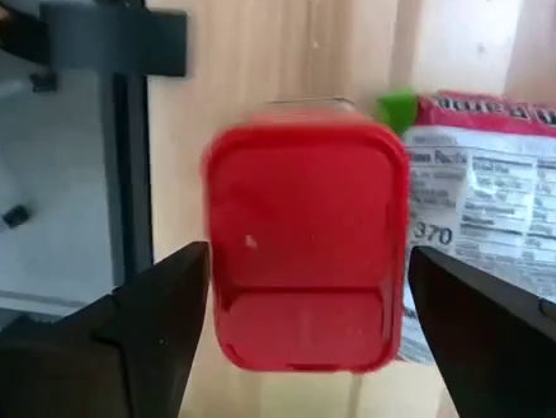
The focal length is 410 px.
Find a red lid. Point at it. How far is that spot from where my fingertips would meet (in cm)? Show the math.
Where the fingertips would meet: pixel (313, 262), depth: about 10.9 cm
Red lid: pixel (307, 181), depth: about 9.0 cm
Ahead = object depth - fingertip depth = 9.0 - 10.9 = -1.9 cm
Right of the fingertips: about -0.3 cm
Down from the fingertips: about -2.1 cm
Total distance = sqrt(ahead^2 + right^2 + down^2) = sqrt((-1.9)^2 + (-0.3)^2 + (-2.1)^2) = 2.8 cm
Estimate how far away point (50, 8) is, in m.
0.159
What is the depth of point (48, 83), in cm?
100.4
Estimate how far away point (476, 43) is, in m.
0.153
